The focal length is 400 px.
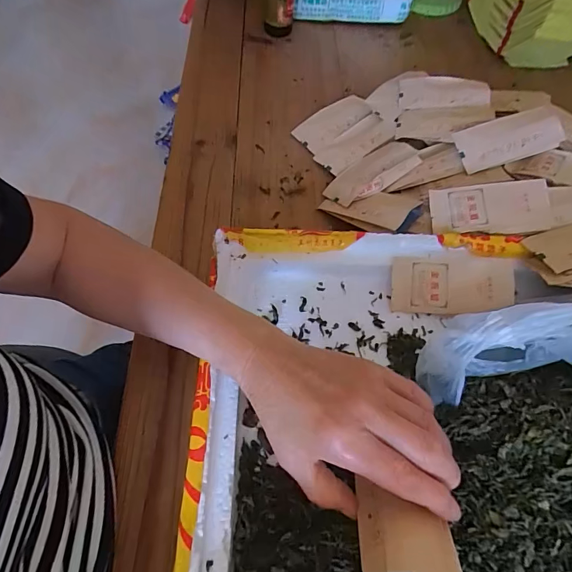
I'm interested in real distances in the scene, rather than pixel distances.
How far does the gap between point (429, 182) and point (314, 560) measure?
0.379 meters

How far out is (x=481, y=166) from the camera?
442mm

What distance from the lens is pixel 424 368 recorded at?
0.309 metres

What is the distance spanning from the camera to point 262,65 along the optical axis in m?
0.626

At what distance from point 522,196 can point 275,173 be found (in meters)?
0.268

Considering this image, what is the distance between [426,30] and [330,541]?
2.428 ft

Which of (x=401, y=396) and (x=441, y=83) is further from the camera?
(x=441, y=83)

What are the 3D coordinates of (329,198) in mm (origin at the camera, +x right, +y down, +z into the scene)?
(51, -103, 464)

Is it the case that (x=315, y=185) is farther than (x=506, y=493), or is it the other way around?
(x=315, y=185)

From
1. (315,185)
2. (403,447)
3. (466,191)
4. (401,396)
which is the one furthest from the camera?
(315,185)

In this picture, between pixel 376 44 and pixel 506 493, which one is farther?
pixel 376 44

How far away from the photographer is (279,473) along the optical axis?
0.300m

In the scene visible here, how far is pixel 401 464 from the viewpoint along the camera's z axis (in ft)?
0.722

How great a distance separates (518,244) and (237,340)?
292 millimetres

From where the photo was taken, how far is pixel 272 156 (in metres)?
0.500

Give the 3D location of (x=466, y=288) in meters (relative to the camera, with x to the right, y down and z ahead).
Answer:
(0.167, 0.002, 0.367)

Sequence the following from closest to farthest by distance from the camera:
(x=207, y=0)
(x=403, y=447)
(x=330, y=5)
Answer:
(x=403, y=447) < (x=330, y=5) < (x=207, y=0)

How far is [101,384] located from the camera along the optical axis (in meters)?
0.374

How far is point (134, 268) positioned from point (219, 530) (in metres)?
0.199

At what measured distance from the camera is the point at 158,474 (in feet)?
1.059

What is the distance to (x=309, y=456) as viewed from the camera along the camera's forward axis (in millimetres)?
241

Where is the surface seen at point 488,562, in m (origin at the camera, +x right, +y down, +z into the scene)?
(0.128, 0.175, 0.251)

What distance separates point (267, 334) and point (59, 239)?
176 millimetres
